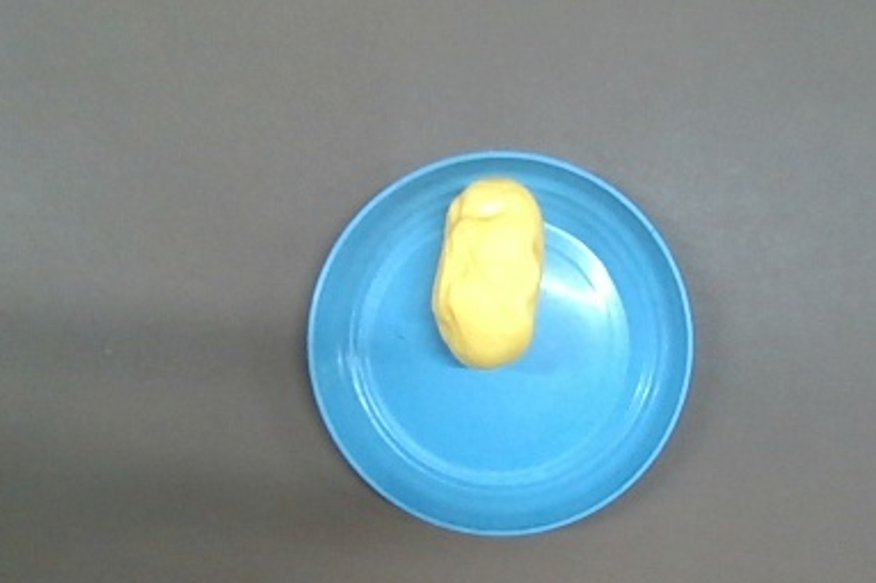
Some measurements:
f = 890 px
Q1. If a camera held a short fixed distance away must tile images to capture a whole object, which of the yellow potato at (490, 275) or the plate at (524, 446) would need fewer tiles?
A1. The yellow potato

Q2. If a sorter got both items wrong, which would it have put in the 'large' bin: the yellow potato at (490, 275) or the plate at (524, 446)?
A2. The yellow potato

